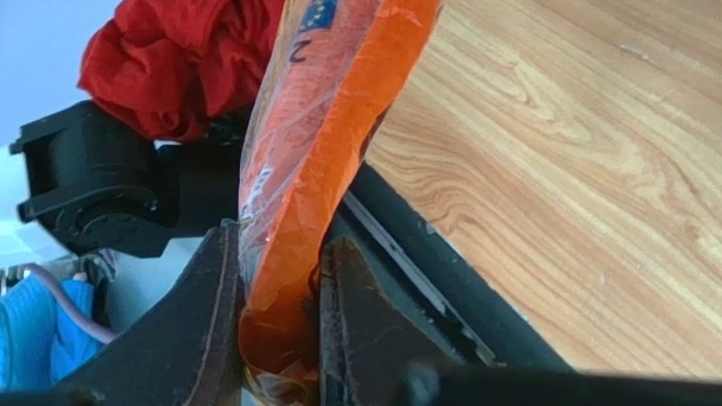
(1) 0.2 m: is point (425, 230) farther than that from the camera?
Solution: Yes
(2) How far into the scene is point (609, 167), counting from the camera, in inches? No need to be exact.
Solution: I'd say 12 in.
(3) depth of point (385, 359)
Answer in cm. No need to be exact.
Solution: Roughly 9 cm.
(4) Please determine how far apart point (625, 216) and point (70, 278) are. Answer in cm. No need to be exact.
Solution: Roughly 70 cm in a straight line.
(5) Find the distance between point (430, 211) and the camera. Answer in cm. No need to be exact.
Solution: Depth: 38 cm.
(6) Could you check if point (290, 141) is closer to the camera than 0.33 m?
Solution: Yes
